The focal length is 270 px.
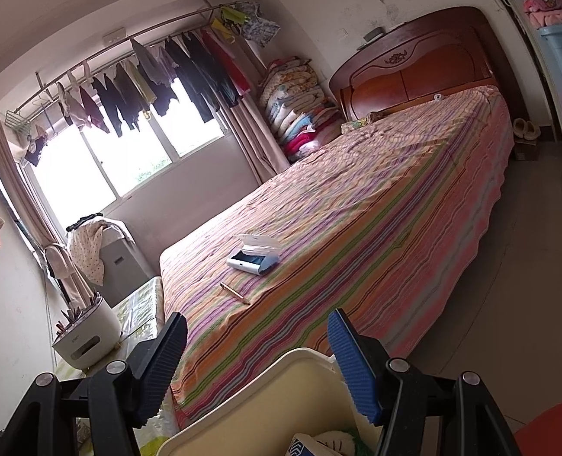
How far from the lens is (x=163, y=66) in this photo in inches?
77.18

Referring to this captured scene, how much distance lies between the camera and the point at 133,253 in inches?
82.44

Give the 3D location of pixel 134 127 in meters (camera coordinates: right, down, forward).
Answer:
(-1.393, -1.013, 2.180)

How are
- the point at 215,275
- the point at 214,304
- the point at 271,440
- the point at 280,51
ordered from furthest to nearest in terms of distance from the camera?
the point at 280,51 → the point at 215,275 → the point at 214,304 → the point at 271,440

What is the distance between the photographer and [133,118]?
2.074m

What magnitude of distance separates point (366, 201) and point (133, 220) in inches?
103.64

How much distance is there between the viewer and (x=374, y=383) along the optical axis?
6.8 centimetres

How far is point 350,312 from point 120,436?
471 millimetres

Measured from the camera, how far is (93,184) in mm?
2326

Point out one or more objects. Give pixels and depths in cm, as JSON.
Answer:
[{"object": "bin", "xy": [223, 441], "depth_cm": 21.5}]

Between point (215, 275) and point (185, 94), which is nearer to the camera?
point (215, 275)

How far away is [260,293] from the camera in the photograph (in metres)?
0.436

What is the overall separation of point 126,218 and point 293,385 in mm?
2796

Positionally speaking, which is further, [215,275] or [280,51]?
[280,51]

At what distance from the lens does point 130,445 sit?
1.50 inches

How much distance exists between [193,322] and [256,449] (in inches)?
11.22

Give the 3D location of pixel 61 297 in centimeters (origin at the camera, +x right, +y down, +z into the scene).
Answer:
(-151.7, 45.8, 133.3)

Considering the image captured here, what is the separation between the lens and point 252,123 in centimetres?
283.5
